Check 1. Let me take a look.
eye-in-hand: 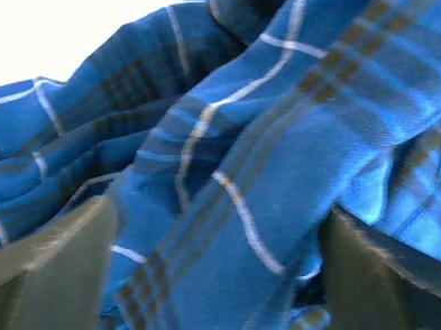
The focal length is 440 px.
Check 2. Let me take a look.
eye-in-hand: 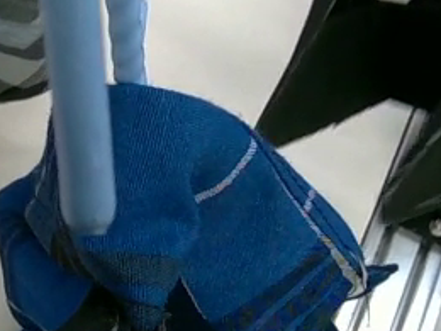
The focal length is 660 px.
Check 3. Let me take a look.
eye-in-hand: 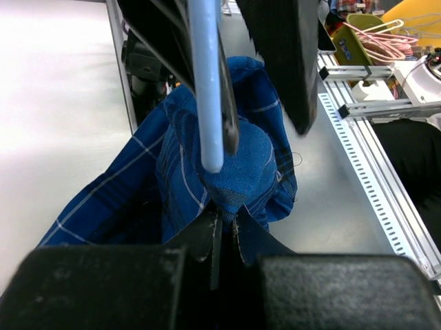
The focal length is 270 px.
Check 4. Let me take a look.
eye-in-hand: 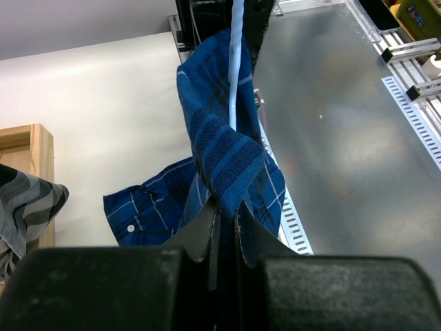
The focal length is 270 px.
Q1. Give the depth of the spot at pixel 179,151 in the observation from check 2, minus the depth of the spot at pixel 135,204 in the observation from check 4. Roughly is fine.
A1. -0.40 m

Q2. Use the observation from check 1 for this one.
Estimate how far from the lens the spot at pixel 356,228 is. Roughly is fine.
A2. 0.11 m

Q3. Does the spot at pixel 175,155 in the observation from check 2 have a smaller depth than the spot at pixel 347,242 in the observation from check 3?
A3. yes

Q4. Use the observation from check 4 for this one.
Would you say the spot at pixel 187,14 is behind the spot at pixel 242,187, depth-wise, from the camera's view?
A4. yes

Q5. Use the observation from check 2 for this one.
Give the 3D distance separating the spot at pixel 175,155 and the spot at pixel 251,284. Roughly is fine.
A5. 0.05 m

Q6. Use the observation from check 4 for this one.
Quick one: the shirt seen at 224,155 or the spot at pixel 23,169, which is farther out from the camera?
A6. the spot at pixel 23,169

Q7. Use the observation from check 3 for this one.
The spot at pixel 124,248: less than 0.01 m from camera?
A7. no

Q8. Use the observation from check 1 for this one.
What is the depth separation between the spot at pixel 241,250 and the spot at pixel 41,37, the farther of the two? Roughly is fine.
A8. 0.18 m

